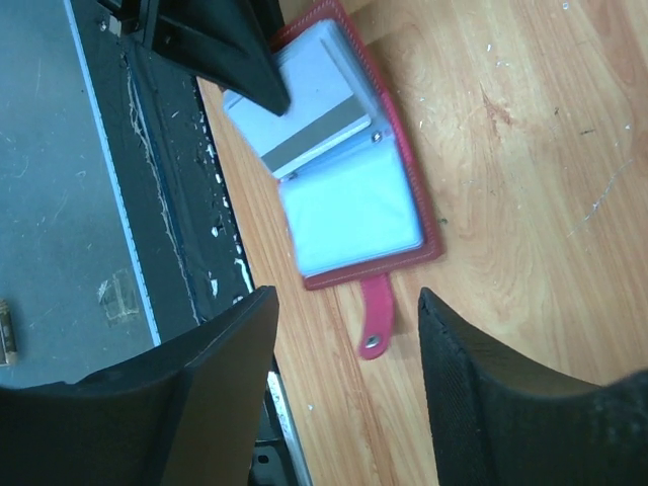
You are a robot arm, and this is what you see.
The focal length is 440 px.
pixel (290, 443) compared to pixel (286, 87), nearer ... Pixel (286, 87).
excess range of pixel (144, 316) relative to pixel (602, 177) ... 20.3 cm.
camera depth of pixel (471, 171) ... 24.0 cm.
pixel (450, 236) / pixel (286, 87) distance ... 12.7 cm.
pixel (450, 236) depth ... 25.0 cm.
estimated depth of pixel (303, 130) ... 25.8 cm.
